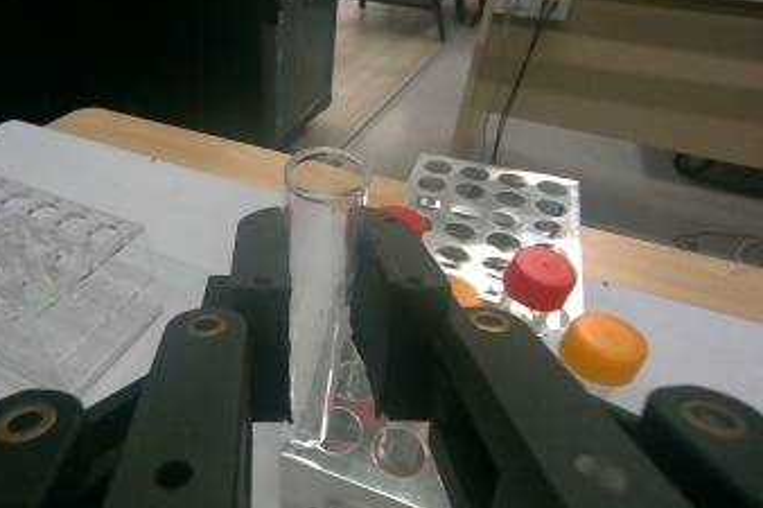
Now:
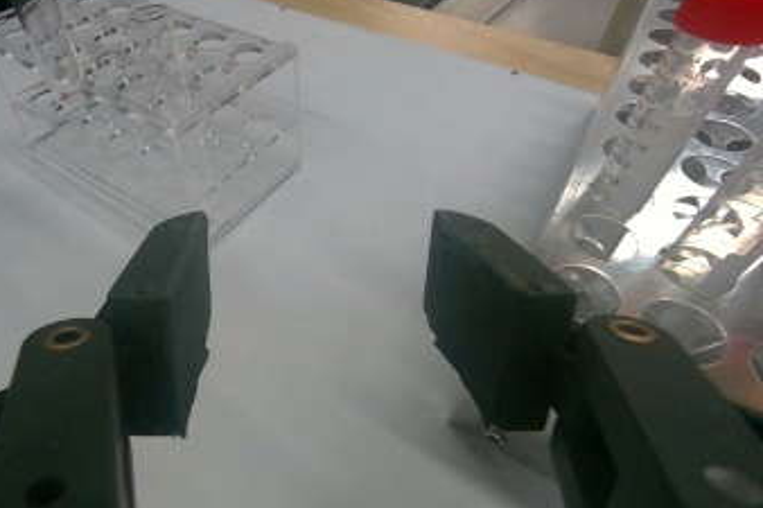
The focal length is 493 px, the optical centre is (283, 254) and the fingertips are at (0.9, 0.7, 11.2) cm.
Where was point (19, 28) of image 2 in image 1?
out of view
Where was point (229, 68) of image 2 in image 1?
[84, 248]
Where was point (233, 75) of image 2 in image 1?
[89, 255]
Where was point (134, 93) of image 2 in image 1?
out of view
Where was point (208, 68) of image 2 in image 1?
[67, 249]
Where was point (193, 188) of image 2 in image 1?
[59, 349]
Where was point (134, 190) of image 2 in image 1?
[5, 351]
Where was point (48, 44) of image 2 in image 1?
out of view
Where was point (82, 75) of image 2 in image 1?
out of view
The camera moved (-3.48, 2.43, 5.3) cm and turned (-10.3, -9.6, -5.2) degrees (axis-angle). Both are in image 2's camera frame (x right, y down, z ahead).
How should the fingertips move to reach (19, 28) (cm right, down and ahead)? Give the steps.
Match in image 1: out of view, so can't triangulate
Depth by eye ~ 26.2 cm
Right of the camera ~ -14.2 cm
Down from the camera ~ -12.2 cm
Offset = (right, down, depth) - fingertips = (-14.2, -12.2, 26.2) - (0.9, 0.7, 11.2) = (-15.1, -12.9, 15.0) cm
Between the fingers? no
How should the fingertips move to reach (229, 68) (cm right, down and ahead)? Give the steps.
Match in image 1: (84, 248)
Lens distortion: small
Without the rotation = (84, 248) rotated by (10.3, 9.6, 5.2) degrees = (177, 147)
Parallax in y = 147 - 68 = 79 px
Pixels from centre = 147 - 254 = -107 px
Depth = (focal length * move down - pixels from centre * move ahead) / parallax = (493 * 2.43 - (-107) * 5.3) / 79 = (1197.99 - (-567.1)) / 79 = 1765.09 / 79 = 22.3 cm
Right of the camera = (x - centre x) * depth / focal length = (229 - 283) * 22.3 / 493 = -2.4 cm
Down from the camera = (y - centre y) * depth / focal length = (68 - 254) * 22.3 / 493 = -8.4 cm
Offset = (right, down, depth) - fingertips = (-2.4, -8.4, 22.3) - (0.9, 0.7, 11.2) = (-3.3, -9.1, 11.1) cm
Between the fingers? no
